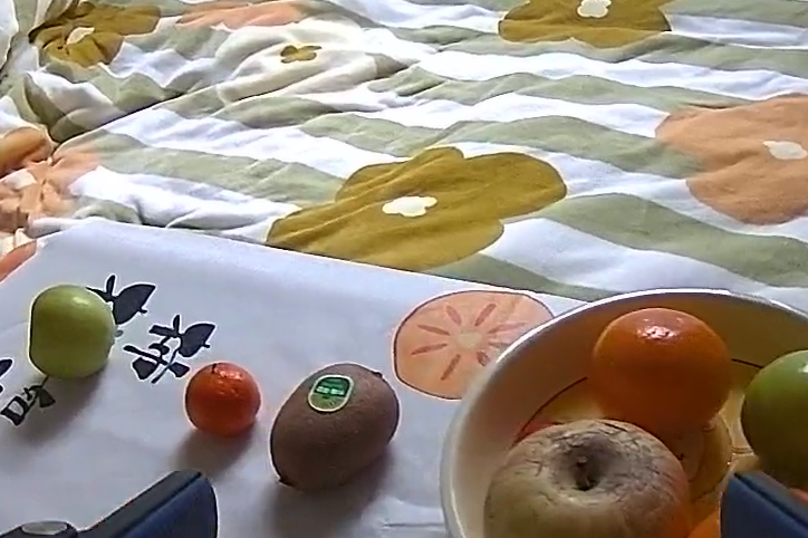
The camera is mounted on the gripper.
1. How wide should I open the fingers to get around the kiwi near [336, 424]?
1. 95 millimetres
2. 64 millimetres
2. 64 millimetres
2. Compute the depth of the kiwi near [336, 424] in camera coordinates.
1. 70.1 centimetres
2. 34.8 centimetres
2. 34.8 centimetres
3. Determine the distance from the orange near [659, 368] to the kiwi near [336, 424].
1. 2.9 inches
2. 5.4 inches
2. 5.4 inches
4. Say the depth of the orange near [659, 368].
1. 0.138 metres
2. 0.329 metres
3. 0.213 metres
2. 0.329 metres
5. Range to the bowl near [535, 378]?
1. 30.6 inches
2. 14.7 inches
2. 14.7 inches
